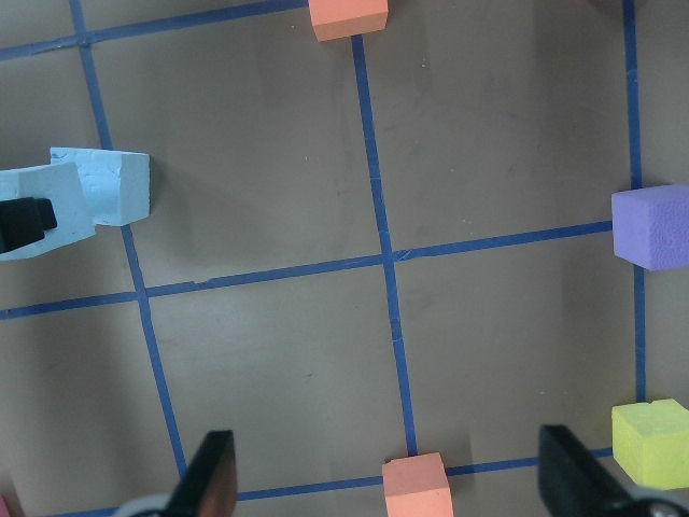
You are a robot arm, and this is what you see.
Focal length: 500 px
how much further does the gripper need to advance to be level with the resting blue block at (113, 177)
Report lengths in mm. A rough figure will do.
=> 258 millimetres.
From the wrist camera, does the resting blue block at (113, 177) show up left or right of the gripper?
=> Left.
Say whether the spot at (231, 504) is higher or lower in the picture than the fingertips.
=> Lower.
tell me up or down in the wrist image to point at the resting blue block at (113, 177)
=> Up.
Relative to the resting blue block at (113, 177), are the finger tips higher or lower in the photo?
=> Lower.
